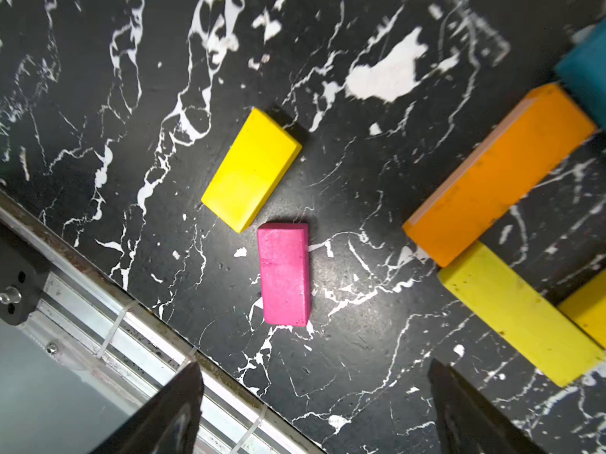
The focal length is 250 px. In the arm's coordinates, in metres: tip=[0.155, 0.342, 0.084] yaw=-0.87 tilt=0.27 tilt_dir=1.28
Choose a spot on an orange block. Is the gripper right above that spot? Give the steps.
Orange block: at (547, 126)
Spot straight below the gripper: (337, 284)
Gap right in the picture ≈ 0.096 m
Gap up in the picture ≈ 0.088 m
Picture right, in the arm's axes = (cos(yaw), sin(yaw)) = (cos(-0.87), sin(-0.87)) = (0.645, -0.764)
Picture up, in the arm's axes = (-sin(yaw), cos(yaw)) = (0.764, 0.645)
Move = gap right × picture right + gap up × picture up = 0.096 × (0.645, -0.764) + 0.088 × (0.764, 0.645) = (0.129, -0.017) m
Goal = tip + move = (0.155, 0.342) + (0.129, -0.017) = (0.284, 0.325) m
Distance to move = √(0.129² + (-0.017)²) = 0.130 m
Lined up (within 0.02 m)? 0.130 ≥ 0.02, so no
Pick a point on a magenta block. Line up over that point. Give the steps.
Magenta block: at (282, 237)
Spot straight below the gripper: (337, 284)
Gap right in the picture ≈ -0.032 m
Gap up in the picture ≈ 0.032 m
Picture right, in the arm's axes = (cos(yaw), sin(yaw)) = (cos(-0.87), sin(-0.87)) = (0.645, -0.764)
Picture up, in the arm's axes = (-sin(yaw), cos(yaw)) = (0.764, 0.645)
Move = gap right × picture right + gap up × picture up = -0.032 × (0.645, -0.764) + 0.032 × (0.764, 0.645) = (0.004, 0.045) m
Goal = tip + move = (0.155, 0.342) + (0.004, 0.045) = (0.159, 0.387) m
Distance to move = √(0.004² + 0.045²) = 0.045 m
Lined up already (within 0.02 m)? 0.045 ≥ 0.02, so no
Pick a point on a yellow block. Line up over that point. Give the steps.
Yellow block: at (264, 150)
Spot straight below the gripper: (337, 284)
Gap right in the picture ≈ -0.040 m
Gap up in the picture ≈ 0.078 m
Picture right, in the arm's axes = (cos(yaw), sin(yaw)) = (cos(-0.87), sin(-0.87)) = (0.645, -0.764)
Picture up, in the arm's axes = (-sin(yaw), cos(yaw)) = (0.764, 0.645)
Move = gap right × picture right + gap up × picture up = -0.040 × (0.645, -0.764) + 0.078 × (0.764, 0.645) = (0.034, 0.081) m
Goal = tip + move = (0.155, 0.342) + (0.034, 0.081) = (0.189, 0.423) m
Distance to move = √(0.034² + 0.081²) = 0.088 m
Lined up already (within 0.02 m)? 0.088 ≥ 0.02, so no
